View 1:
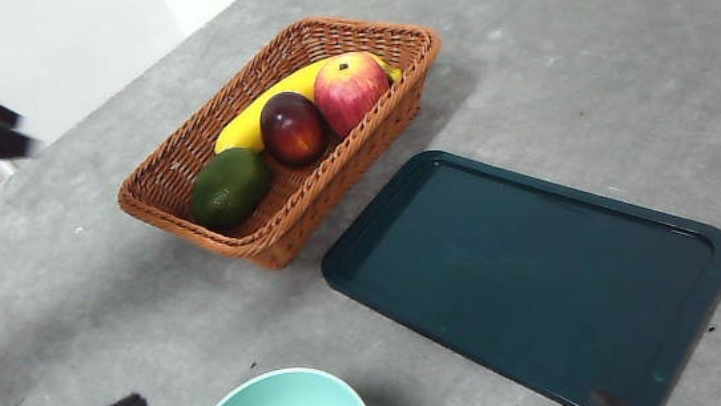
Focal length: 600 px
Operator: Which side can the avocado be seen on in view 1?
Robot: Left.
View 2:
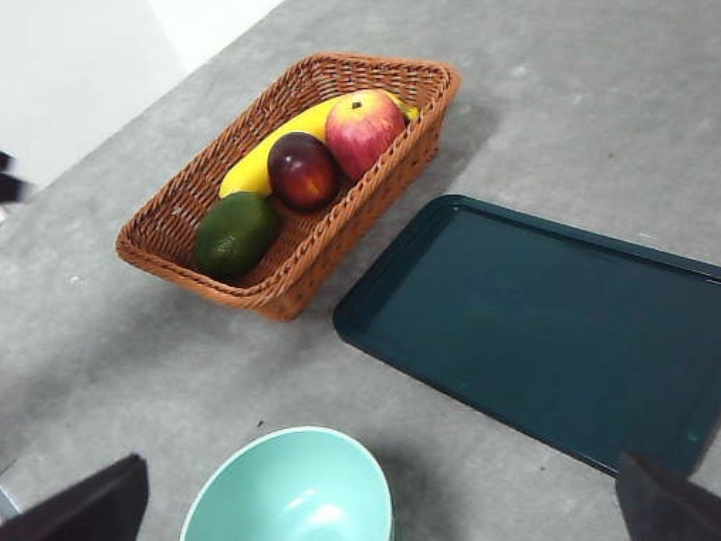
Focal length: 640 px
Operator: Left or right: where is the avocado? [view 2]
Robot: Left.
